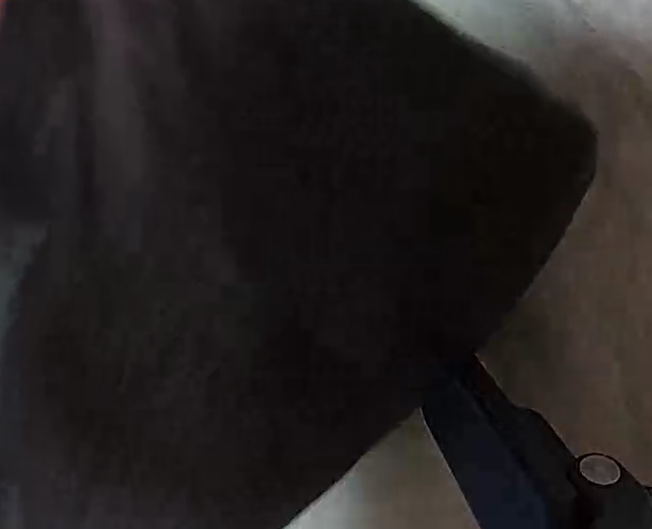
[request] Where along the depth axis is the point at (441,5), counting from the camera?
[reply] I'd say 5.6 inches.
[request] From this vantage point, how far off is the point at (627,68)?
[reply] Maybe 4.2 inches.
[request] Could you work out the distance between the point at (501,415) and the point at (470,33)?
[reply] About 3.6 inches, straight-line.
